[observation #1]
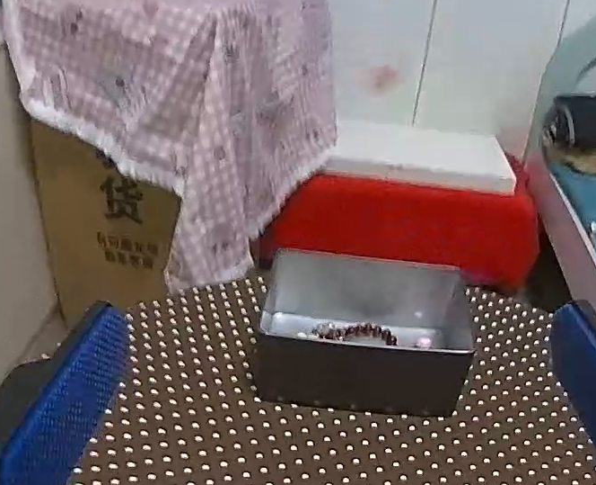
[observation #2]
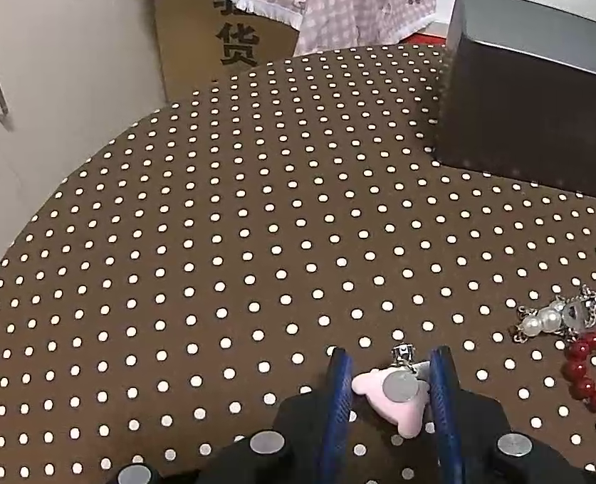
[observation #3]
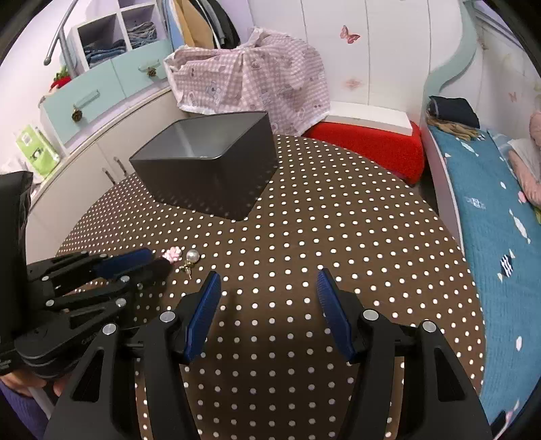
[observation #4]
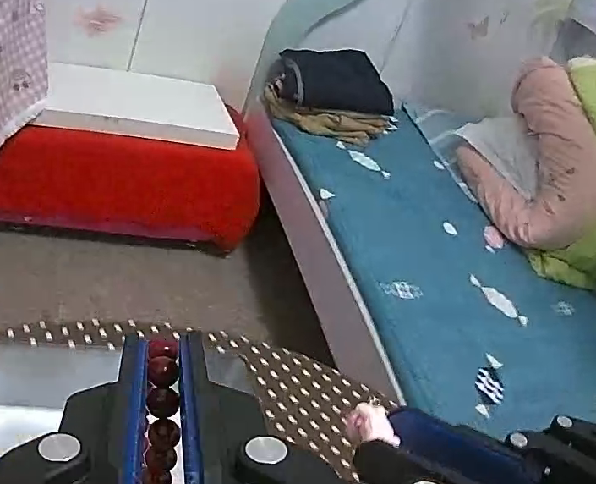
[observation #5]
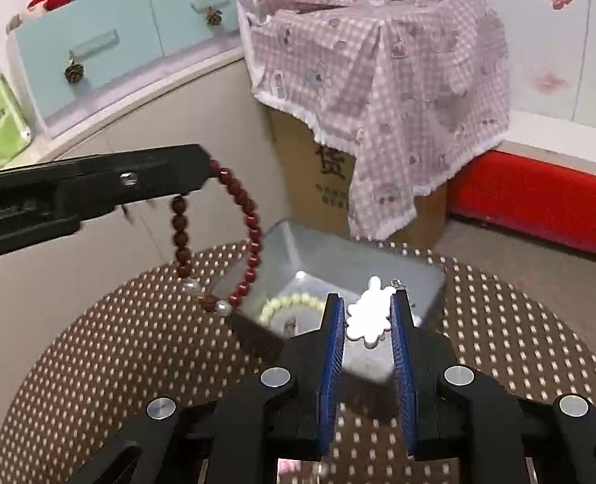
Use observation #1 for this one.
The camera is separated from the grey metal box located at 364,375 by 36.7 cm.
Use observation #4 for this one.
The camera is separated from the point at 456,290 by 111.2 cm.
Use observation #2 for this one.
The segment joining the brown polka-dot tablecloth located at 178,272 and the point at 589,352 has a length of 16.5 cm.
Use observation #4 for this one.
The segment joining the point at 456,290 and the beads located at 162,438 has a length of 107.0 cm.
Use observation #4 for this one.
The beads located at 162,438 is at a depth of 11.4 cm.
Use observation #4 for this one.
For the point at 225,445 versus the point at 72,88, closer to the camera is the point at 225,445.
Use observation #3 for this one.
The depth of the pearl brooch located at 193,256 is 16.9 cm.
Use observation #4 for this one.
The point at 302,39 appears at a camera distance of 152.5 cm.
